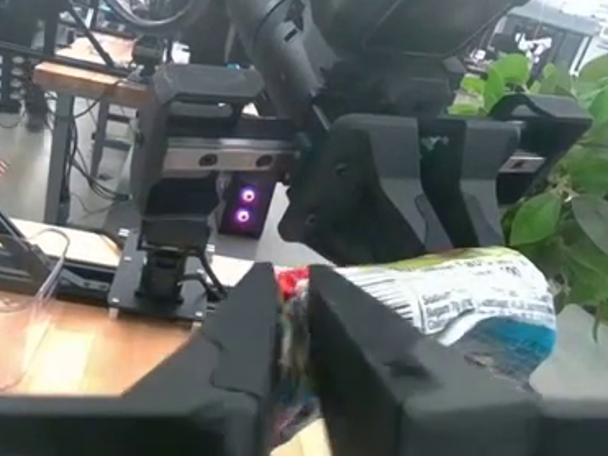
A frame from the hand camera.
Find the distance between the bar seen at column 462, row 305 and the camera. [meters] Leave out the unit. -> 0.126
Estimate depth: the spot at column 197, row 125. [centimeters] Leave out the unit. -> 17.2
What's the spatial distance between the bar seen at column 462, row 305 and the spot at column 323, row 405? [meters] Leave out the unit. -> 0.046
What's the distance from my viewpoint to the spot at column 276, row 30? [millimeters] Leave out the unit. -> 228
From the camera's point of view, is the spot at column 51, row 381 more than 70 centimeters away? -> no
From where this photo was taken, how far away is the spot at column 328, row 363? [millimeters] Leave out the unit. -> 93
